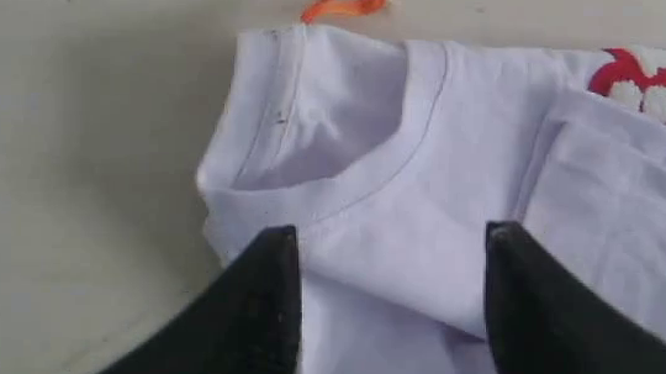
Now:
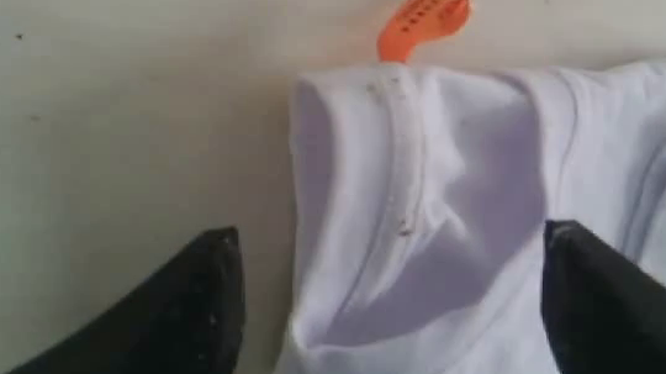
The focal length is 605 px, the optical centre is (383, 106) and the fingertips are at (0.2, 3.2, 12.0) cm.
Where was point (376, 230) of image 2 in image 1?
[261, 118]
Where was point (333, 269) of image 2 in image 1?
[229, 140]
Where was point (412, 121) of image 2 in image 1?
[294, 51]
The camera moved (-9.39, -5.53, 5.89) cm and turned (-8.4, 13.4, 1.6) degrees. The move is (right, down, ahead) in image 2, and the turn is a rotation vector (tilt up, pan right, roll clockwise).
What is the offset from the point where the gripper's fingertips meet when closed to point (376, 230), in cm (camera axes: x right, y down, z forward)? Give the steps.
In image 1: (261, 118)
Lens distortion: small
With the camera's turn undone = (261, 118) rotated by (8.4, -13.4, -1.6) degrees = (101, 32)
Shift in x = 101 - 376 = -275 px
Pixels from centre = 101 - 383 = -282 px
Depth = (focal length * move right - pixels from centre * move ahead) / shift = (605 * (-9.39) - (-282) * 5.89) / (-275) = (-5680.95 - (-1660.98)) / (-275) = -4019.97 / (-275) = 14.6 cm
Right of the camera = (x - centre x) * depth / focal length = (376 - 383) * 14.6 / 605 = -0.2 cm
Down from the camera = (y - centre y) * depth / focal length = (230 - 106) * 14.6 / 605 = 3.0 cm
Offset = (right, down, depth) - fingertips = (-0.2, 3.0, 14.6) - (0.2, 3.2, 12.0) = (-0.4, -0.2, 2.6) cm
Between the fingers? no
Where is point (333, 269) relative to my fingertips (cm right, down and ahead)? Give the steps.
In image 1: (229, 140)
Lens distortion: small
With the camera's turn undone = (229, 140) rotated by (8.4, -13.4, -1.6) degrees = (65, 57)
Shift in x = 65 - 333 = -268 px
Pixels from centre = 65 - 383 = -318 px
Depth = (focal length * move right - pixels from centre * move ahead) / shift = (605 * (-9.39) - (-318) * 5.89) / (-268) = (-5680.95 - (-1873.02)) / (-268) = -3807.93 / (-268) = 14.2 cm
Right of the camera = (x - centre x) * depth / focal length = (333 - 383) * 14.2 / 605 = -1.2 cm
Down from the camera = (y - centre y) * depth / focal length = (269 - 106) * 14.2 / 605 = 3.8 cm
Offset = (right, down, depth) - fingertips = (-1.2, 3.8, 14.2) - (0.2, 3.2, 12.0) = (-1.4, 0.6, 2.2) cm
Between the fingers? no
